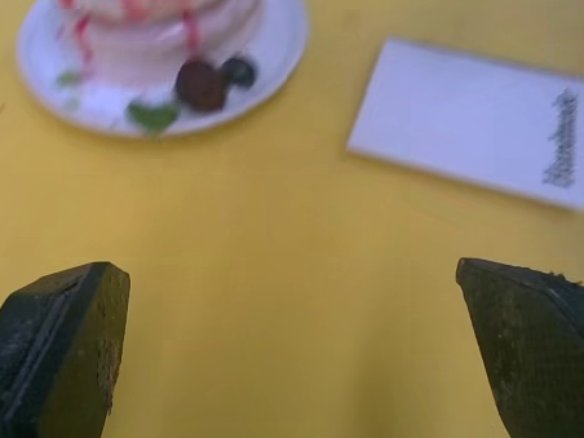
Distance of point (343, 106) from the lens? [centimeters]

Roughly 21.6 centimeters.

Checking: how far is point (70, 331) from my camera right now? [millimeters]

Point (70, 331) sits about 67 millimeters away.

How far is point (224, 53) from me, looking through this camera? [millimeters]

206 millimeters, roughly.

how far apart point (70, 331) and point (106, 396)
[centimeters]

Close to 2.1 centimeters.

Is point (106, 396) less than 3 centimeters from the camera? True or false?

False

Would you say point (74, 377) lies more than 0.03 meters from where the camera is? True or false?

True

